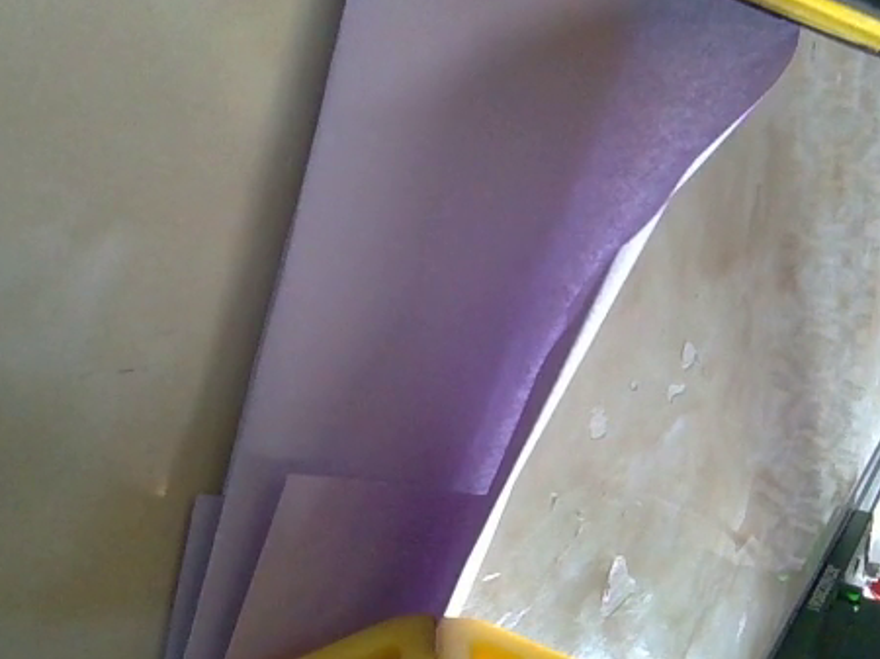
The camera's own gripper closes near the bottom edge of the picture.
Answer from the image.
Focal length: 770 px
Operator: Would you say the lilac paper at <530, 85> is left or right of the gripper?
Robot: right
Operator: Relative to the claw's center line in the wrist camera, how far up or down is the lilac paper at <530, 85> (cm)?
Robot: up 6.1cm
Operator: fingertips to the lilac paper at <530, 85>, forward component along the tool axis only (cm)?
Robot: 4.5cm
